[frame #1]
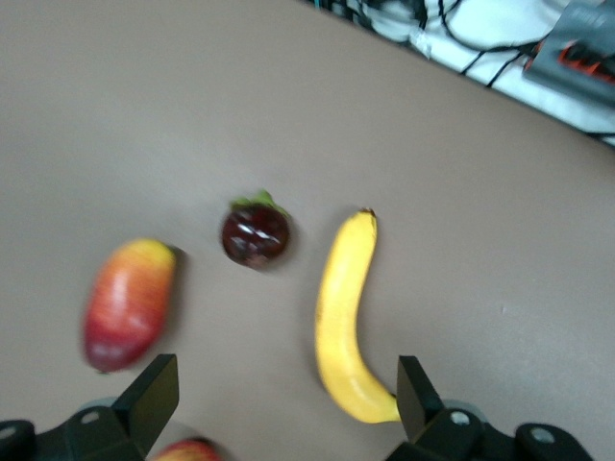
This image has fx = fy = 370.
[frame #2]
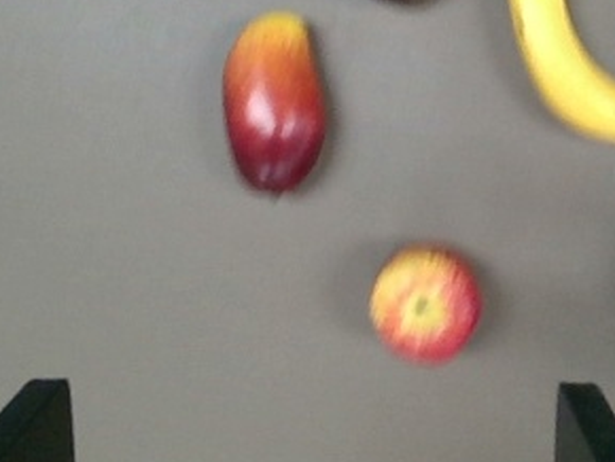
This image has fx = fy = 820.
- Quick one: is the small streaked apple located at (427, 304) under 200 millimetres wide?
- Yes.
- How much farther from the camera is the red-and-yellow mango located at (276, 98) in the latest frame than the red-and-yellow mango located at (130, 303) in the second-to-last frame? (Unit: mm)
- 225 millimetres.
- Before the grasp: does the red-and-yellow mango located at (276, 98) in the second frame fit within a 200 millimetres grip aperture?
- Yes.
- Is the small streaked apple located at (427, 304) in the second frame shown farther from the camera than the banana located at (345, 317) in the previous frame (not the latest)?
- Yes.
